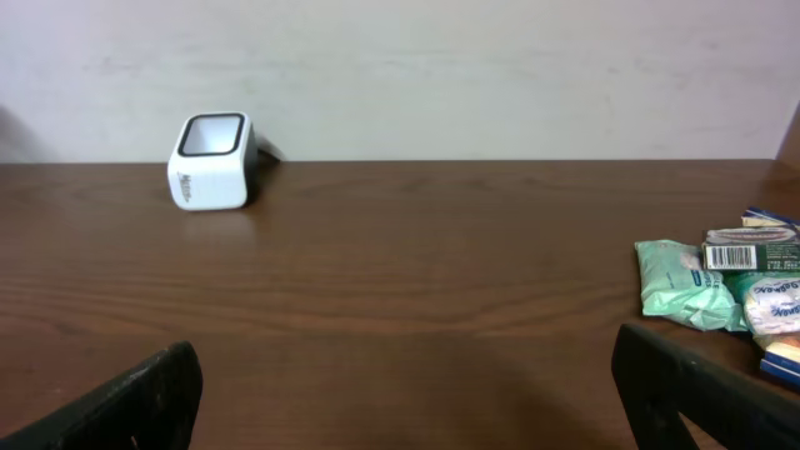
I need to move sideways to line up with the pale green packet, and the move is 22.7cm right.
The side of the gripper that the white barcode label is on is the right.
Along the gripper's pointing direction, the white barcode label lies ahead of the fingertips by 21.6cm.
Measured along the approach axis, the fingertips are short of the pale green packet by 19.2cm.
